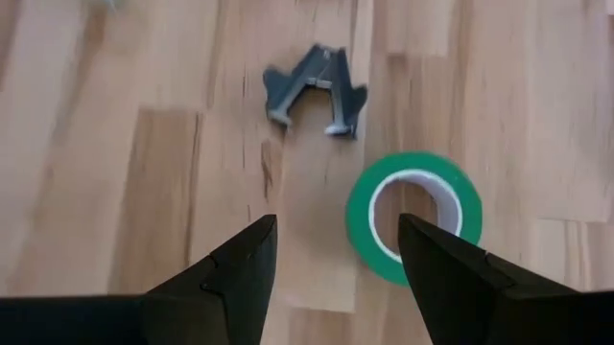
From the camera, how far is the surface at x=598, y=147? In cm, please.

Its depth is about 16.8 cm.

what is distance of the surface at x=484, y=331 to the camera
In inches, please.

Maybe 2.5 in.

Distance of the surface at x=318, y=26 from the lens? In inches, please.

Its depth is about 7.3 in.

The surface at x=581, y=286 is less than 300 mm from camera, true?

yep

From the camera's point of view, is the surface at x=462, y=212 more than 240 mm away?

nope

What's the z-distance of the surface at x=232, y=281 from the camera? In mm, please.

Looks like 64 mm.

